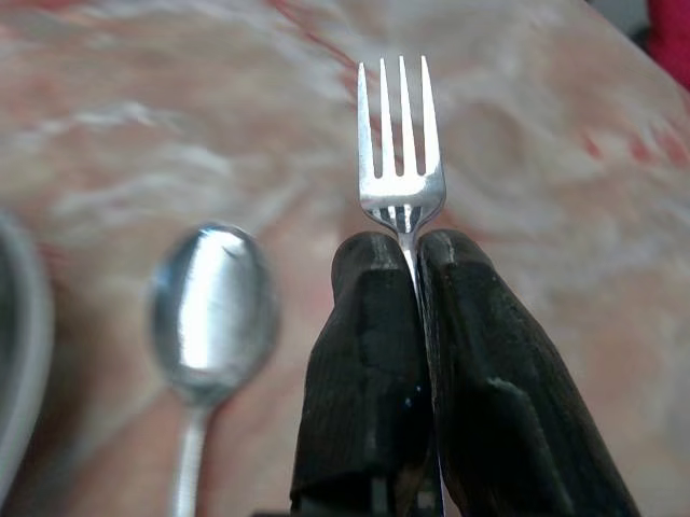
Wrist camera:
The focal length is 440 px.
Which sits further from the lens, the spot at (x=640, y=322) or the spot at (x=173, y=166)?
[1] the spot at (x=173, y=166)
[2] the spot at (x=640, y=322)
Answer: [1]
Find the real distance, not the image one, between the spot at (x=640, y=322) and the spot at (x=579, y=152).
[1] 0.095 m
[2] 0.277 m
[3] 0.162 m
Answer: [1]
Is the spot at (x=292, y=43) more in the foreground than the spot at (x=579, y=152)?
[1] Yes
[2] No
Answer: [2]
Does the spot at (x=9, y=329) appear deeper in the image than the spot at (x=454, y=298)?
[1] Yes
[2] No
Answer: [1]
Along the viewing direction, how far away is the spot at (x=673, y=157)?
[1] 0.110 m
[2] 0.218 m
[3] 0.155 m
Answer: [2]
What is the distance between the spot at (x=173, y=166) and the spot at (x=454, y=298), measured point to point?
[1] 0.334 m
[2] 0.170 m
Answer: [2]
